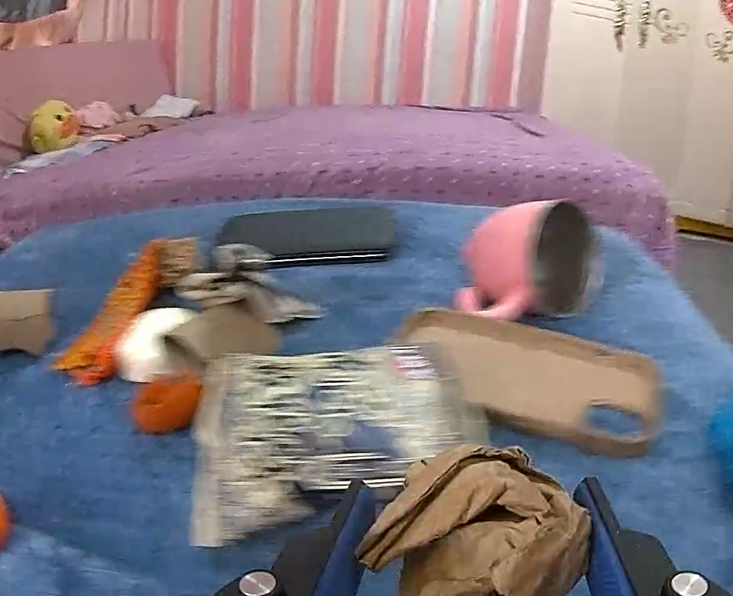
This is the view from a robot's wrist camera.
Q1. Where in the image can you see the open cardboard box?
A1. This image doesn't seem to have an open cardboard box in it.

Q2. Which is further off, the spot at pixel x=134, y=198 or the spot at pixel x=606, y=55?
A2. It would be the spot at pixel x=606, y=55.

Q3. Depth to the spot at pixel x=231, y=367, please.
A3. Looks like 224 mm.

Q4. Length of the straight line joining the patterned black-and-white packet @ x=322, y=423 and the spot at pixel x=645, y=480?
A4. Close to 141 mm.

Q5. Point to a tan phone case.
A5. x=543, y=383

